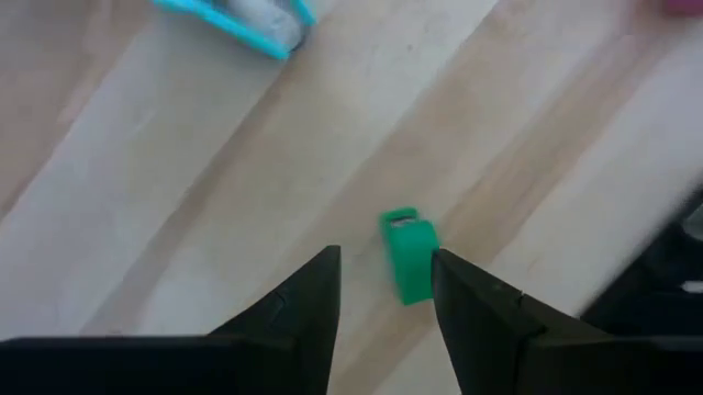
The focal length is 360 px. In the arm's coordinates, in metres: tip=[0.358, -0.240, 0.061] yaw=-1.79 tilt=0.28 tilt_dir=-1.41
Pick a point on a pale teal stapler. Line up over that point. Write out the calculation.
Pale teal stapler: at (247, 20)
Where the gripper would land: (353, 223)
Gap right in the picture ~ -0.037 m
Gap up in the picture ~ 0.075 m
Picture right, in the arm's axes = (cos(yaw), sin(yaw)) = (cos(-1.79), sin(-1.79)) = (-0.217, -0.976)
Picture up, in the arm's axes = (-sin(yaw), cos(yaw)) = (0.976, -0.217)
Move = gap right * picture right + gap up * picture up = -0.037 * (-0.217, -0.976) + 0.075 * (0.976, -0.217) = (0.081, 0.020) m
Goal = tip + move = (0.358, -0.240) + (0.081, 0.020) = (0.439, -0.220) m
Length of the move = sqrt(0.081**2 + 0.020**2) = 0.083 m
Lined up before moving (within 0.02 m)? 0.083 >= 0.02, so no
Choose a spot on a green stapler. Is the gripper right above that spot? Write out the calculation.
Green stapler: at (409, 256)
Where the gripper would land: (353, 223)
Gap right in the picture ~ 0.016 m
Gap up in the picture ~ -0.008 m
Picture right, in the arm's axes = (cos(yaw), sin(yaw)) = (cos(-1.79), sin(-1.79)) = (-0.217, -0.976)
Picture up, in the arm's axes = (-sin(yaw), cos(yaw)) = (0.976, -0.217)
Move = gap right * picture right + gap up * picture up = 0.016 * (-0.217, -0.976) + (-0.008) * (0.976, -0.217) = (-0.011, -0.014) m
Goal = tip + move = (0.358, -0.240) + (-0.011, -0.014) = (0.347, -0.254) m
Length of the move = sqrt((-0.011)**2 + (-0.014)**2) = 0.018 m
Lined up (within 0.02 m)? 0.018 < 0.02, so yes
